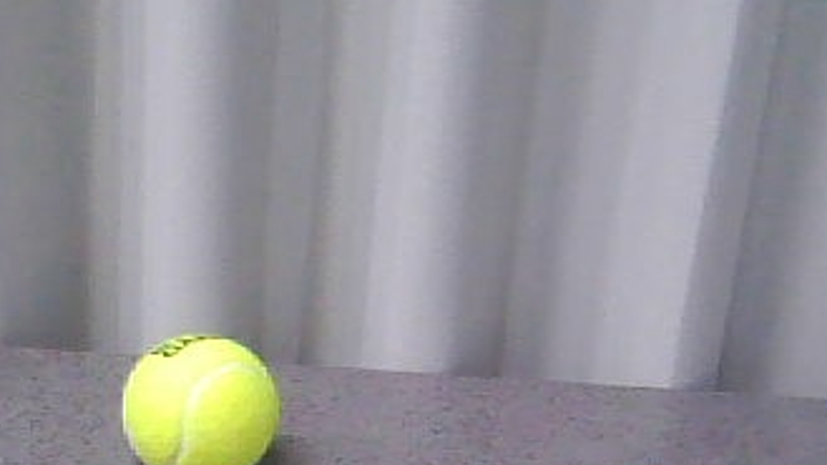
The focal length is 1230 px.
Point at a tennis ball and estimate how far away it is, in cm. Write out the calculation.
Location: (199, 393)
Opposite edges: (124, 410), (277, 410)
Apparent size = 277 - 124 = 153 px
Actual size ~ 6.6 cm
Depth = focal length * actual size / apparent size = 1230 * 6.6 / 153 = 53.1 cm
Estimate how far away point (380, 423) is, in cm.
62.6
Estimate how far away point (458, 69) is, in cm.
64.1
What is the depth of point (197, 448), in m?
0.52
